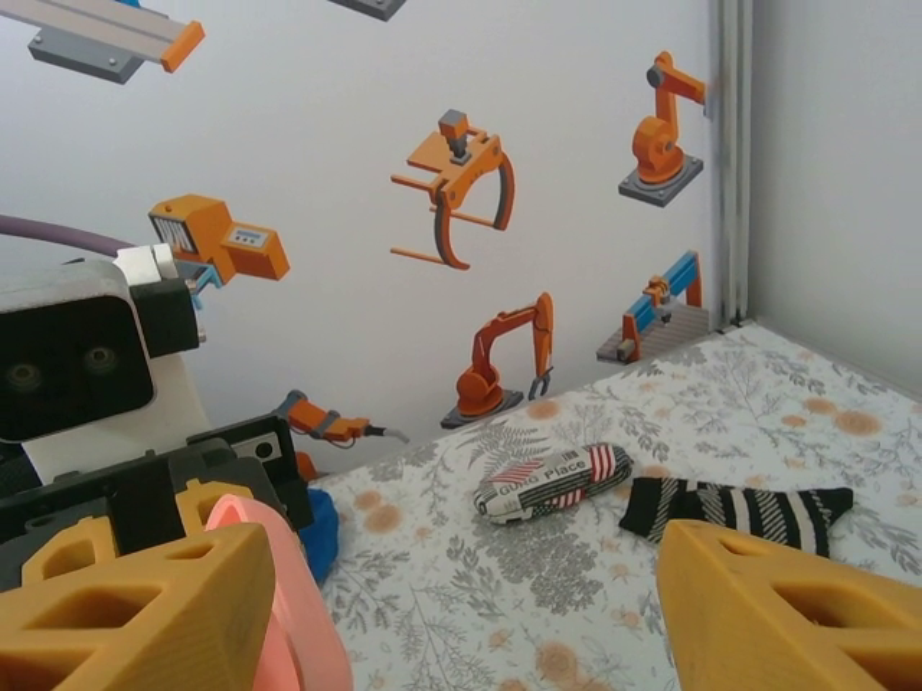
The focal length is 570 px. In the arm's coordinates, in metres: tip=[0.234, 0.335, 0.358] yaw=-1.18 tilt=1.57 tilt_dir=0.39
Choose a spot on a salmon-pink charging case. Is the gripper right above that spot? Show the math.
Salmon-pink charging case: at (306, 658)
Spot straight below the gripper: below the picture
Gap right in the picture ~ -0.031 m
Gap up in the picture ~ -0.006 m (as if seen from straight overhead; perspective puts the point's pixel above the landing spot)
Picture right, in the arm's axes = (cos(yaw), sin(yaw)) = (cos(-1.18), sin(-1.18)) = (0.381, -0.925)
Picture up, in the arm's axes = (-sin(yaw), cos(yaw)) = (0.925, 0.381)
Move = gap right * picture right + gap up * picture up = -0.031 * (0.381, -0.925) + (-0.006) * (0.925, 0.381) = (-0.017, 0.026) m
Goal = tip + move = (0.234, 0.335) + (-0.017, 0.026) = (0.217, 0.361) m
Length of the move = sqrt((-0.017)**2 + 0.026**2) = 0.031 m
Lined up (within 0.02 m)? 0.031 >= 0.02, so no
